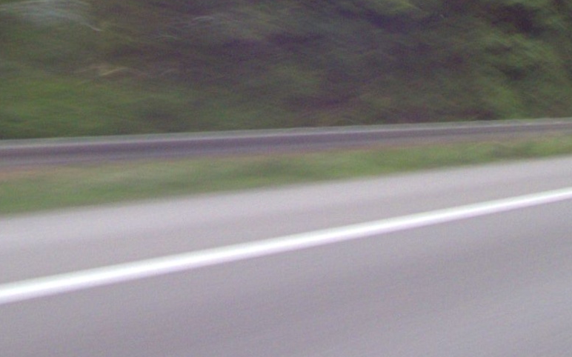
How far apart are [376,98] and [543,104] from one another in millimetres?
7843

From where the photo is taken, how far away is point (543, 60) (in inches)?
960

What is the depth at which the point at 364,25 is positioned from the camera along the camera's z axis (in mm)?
18639

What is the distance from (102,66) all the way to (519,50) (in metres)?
15.0

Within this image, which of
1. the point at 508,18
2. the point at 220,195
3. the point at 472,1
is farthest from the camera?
the point at 508,18

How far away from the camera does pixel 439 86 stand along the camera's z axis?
21.2 m

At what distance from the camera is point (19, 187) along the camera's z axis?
36.0 ft

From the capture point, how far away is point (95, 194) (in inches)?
377

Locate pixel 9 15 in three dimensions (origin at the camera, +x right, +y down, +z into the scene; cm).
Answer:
(-509, -286, 1306)

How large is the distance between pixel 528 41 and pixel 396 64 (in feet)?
23.1

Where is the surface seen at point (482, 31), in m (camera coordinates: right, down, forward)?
(6.13, -4.43, 22.95)

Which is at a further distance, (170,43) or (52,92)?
(170,43)

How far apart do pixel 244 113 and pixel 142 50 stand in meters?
2.91

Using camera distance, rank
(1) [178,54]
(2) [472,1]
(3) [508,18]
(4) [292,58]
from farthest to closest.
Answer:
1. (3) [508,18]
2. (2) [472,1]
3. (4) [292,58]
4. (1) [178,54]

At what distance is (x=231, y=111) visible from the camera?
1611 centimetres

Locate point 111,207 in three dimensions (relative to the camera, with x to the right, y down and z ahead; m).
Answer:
(-2.11, 0.32, 8.86)

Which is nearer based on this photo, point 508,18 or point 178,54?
point 178,54

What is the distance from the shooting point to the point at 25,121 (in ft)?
47.0

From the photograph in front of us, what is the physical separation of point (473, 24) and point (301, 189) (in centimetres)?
1441

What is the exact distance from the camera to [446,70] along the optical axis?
22282 millimetres

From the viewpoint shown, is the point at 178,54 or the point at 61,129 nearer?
the point at 61,129

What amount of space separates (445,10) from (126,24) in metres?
11.3

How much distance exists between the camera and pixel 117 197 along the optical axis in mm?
9321
